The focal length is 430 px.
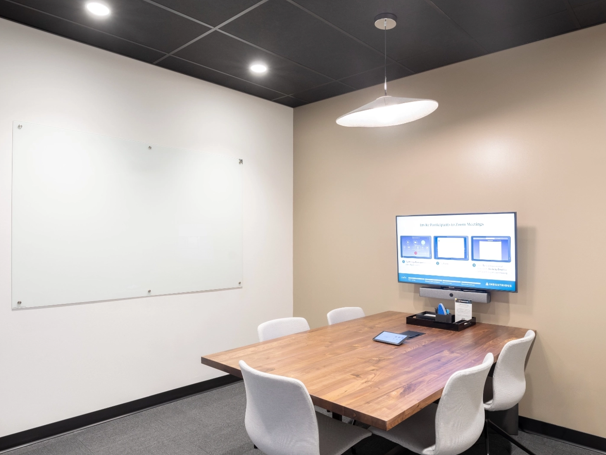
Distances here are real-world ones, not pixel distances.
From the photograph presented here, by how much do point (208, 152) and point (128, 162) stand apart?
78 centimetres

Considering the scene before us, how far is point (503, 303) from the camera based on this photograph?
328 centimetres

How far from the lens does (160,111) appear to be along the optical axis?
13.2 feet

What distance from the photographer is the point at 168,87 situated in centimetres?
408

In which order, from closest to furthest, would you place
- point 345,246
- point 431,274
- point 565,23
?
point 565,23 < point 431,274 < point 345,246

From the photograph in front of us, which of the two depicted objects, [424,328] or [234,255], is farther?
[234,255]

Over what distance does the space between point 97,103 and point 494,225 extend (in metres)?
3.31

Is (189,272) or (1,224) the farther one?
(189,272)

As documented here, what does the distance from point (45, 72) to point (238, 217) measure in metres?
1.99

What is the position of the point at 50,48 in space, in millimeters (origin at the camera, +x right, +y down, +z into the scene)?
(-1874, -1336, 3418)

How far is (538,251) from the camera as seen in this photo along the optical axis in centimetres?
313

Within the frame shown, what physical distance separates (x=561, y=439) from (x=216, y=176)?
12.1 ft

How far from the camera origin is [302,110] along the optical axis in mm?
5025

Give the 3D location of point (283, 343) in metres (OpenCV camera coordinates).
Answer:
(-0.12, 0.76, 2.85)

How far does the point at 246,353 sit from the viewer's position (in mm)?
2602

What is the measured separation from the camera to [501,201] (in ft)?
10.9

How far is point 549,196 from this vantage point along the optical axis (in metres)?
3.09

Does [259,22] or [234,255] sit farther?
[234,255]

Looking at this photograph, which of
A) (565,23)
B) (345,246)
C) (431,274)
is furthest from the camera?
(345,246)

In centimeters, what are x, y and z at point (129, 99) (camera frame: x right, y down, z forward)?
(-147, -110, 385)

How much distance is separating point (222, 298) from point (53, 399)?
1602 millimetres

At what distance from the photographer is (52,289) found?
338 cm

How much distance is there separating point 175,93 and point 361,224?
215cm
